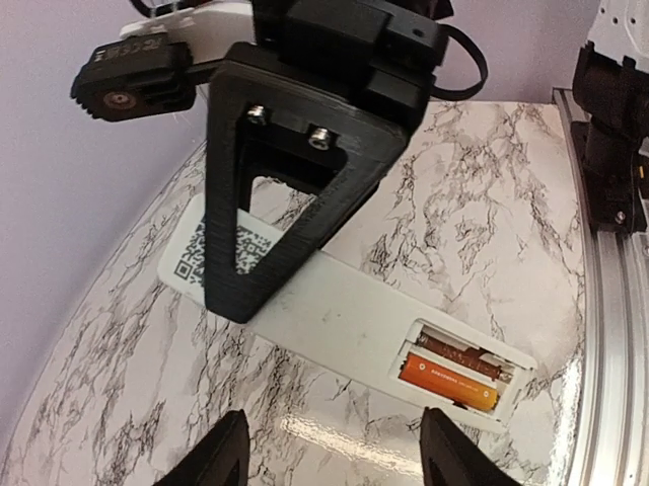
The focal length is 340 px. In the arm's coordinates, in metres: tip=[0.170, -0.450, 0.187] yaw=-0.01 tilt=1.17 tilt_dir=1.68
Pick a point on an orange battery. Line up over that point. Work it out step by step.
Orange battery: pixel (420, 372)
Spot straight below the gripper: (406, 470)
Error right in the image ≈ 0.027 m
Error up in the image ≈ 0.021 m
Image right, in the arm's axes = (cos(yaw), sin(yaw)) = (cos(-0.01), sin(-0.01)) = (1.000, -0.010)
Image up, in the arm's axes = (-sin(yaw), cos(yaw)) = (0.010, 1.000)
Move = error right × image right + error up × image up = 0.027 × (1.000, -0.010) + 0.021 × (0.010, 1.000) = (0.027, 0.021) m
Target = tip + move = (0.170, -0.450) + (0.027, 0.021) = (0.197, -0.429) m
Distance to move = √(0.027² + 0.021²) = 0.034 m
Lined up before moving (within 0.02 m)? 0.034 ≥ 0.02, so no
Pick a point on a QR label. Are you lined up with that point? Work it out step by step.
QR label: pixel (254, 245)
Spot straight below the gripper: (406, 470)
Error right in the image ≈ -0.017 m
Error up in the image ≈ 0.053 m
Image right, in the arm's axes = (cos(yaw), sin(yaw)) = (cos(-0.01), sin(-0.01)) = (1.000, -0.010)
Image up, in the arm's axes = (-sin(yaw), cos(yaw)) = (0.010, 1.000)
Move = error right × image right + error up × image up = -0.017 × (1.000, -0.010) + 0.053 × (0.010, 1.000) = (-0.016, 0.053) m
Target = tip + move = (0.170, -0.450) + (-0.016, 0.053) = (0.154, -0.397) m
Distance to move = √((-0.016)² + 0.053²) = 0.055 m
Lined up (within 0.02 m)? 0.055 ≥ 0.02, so no
